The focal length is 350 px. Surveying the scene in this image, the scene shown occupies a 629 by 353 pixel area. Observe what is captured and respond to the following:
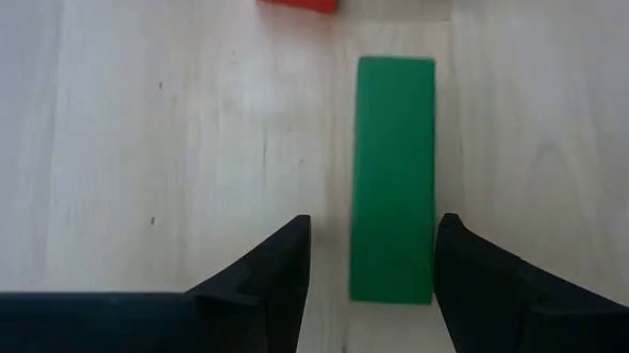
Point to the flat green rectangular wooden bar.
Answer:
(391, 178)

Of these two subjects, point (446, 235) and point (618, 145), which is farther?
point (618, 145)

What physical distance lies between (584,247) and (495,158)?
0.135 ft

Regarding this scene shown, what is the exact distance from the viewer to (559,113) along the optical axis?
0.12 meters

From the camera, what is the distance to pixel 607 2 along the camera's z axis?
120 mm

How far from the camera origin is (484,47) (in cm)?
12.1

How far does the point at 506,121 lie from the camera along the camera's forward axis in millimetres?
117

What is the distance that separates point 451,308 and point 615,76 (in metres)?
0.10

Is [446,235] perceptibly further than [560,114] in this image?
No

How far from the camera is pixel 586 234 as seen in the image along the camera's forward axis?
11.1 cm

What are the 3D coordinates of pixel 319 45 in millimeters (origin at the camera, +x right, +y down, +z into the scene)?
(2, -47, 124)

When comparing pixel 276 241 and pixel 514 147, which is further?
pixel 514 147

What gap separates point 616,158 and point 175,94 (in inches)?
6.14

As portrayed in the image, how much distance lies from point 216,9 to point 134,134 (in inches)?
2.15

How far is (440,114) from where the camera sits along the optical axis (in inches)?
4.66

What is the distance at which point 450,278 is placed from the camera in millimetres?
85

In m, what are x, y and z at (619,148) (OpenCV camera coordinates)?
(0.106, -0.010, 0.114)

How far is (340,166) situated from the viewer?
0.12 m
